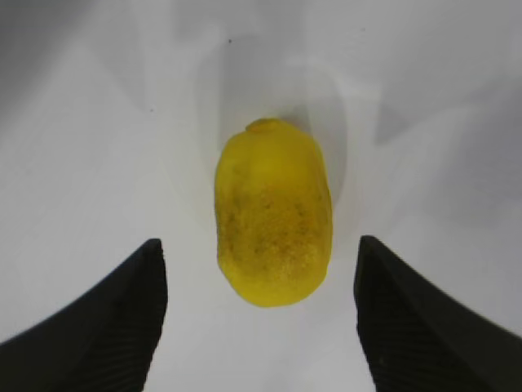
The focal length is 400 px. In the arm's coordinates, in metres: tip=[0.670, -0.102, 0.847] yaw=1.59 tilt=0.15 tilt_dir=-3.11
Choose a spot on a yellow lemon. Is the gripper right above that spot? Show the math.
Yellow lemon: pixel (273, 212)
Where the gripper would land: (258, 255)
Error right in the picture ≈ 0.005 m
Error up in the picture ≈ 0.014 m
Picture right, in the arm's axes = (cos(yaw), sin(yaw)) = (cos(1.59), sin(1.59)) = (-0.019, 1.000)
Picture up, in the arm's axes = (-sin(yaw), cos(yaw)) = (-1.000, -0.019)
Move = error right * picture right + error up * picture up = 0.005 * (-0.019, 1.000) + 0.014 * (-1.000, -0.019) = (-0.014, 0.005) m
Goal = tip + move = (0.670, -0.102) + (-0.014, 0.005) = (0.656, -0.097) m
Length of the move = sqrt((-0.014)^2 + 0.005^2) = 0.015 m
Lined up (within 0.02 m)? 0.015 < 0.02, so yes
